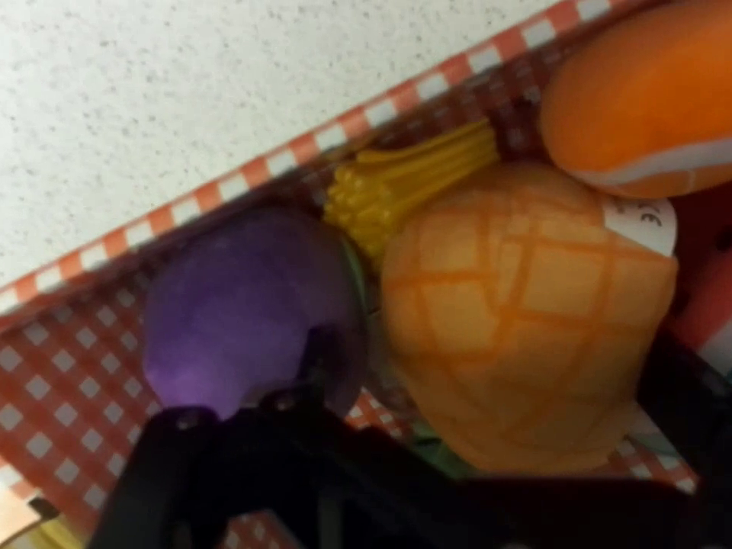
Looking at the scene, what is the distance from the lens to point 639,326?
145 mm

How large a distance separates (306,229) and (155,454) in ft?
0.269

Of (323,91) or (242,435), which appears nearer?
(242,435)

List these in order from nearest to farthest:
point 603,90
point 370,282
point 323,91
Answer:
point 603,90 < point 370,282 < point 323,91

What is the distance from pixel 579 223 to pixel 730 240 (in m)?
0.054

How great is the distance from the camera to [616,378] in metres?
0.149

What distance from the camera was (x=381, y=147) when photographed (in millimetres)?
167

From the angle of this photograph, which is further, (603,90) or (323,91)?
(323,91)

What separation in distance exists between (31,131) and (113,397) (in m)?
0.101

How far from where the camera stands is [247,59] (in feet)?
0.628

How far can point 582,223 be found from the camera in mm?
143

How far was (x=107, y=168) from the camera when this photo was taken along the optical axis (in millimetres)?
204

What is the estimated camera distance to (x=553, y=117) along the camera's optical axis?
0.464 ft

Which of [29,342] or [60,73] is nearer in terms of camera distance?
[29,342]

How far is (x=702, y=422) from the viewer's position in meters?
0.123

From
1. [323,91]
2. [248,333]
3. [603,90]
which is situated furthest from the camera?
[323,91]

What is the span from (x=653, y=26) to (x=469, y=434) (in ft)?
0.367

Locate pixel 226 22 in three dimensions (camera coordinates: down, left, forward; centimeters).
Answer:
(-8.4, 4.6, 18.6)

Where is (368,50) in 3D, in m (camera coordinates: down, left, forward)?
(-0.077, -0.001, 0.193)

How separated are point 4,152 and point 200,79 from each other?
0.075 meters

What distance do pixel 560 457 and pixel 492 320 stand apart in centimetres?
5.0

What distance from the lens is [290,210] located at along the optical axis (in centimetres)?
17.1

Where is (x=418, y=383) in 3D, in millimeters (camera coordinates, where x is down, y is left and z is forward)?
(31, -15, 160)
